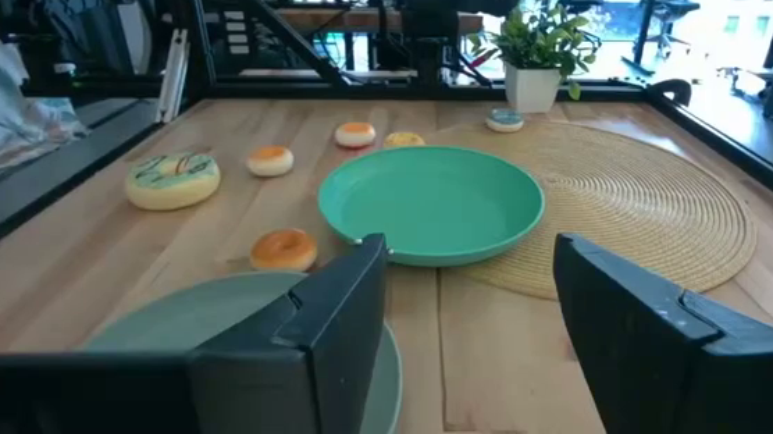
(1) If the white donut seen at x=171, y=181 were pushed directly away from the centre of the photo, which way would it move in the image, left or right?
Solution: left
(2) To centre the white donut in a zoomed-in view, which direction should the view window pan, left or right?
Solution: left
